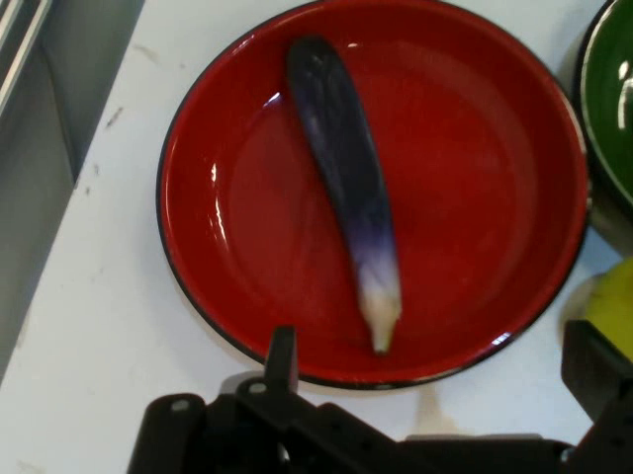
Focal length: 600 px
How far do you reckon the surface at (90,297) is from the eggplant @ (346,178)? Use centimetres.
Answer:
17.8 centimetres
What is the depth value of the surface at (482,146)? Use centimetres.
Answer:
37.1 centimetres
Find the red plate. Give the pixel, then the depth in centimetres.
Answer:
(475,148), 37.2 centimetres
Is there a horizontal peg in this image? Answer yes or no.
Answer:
No
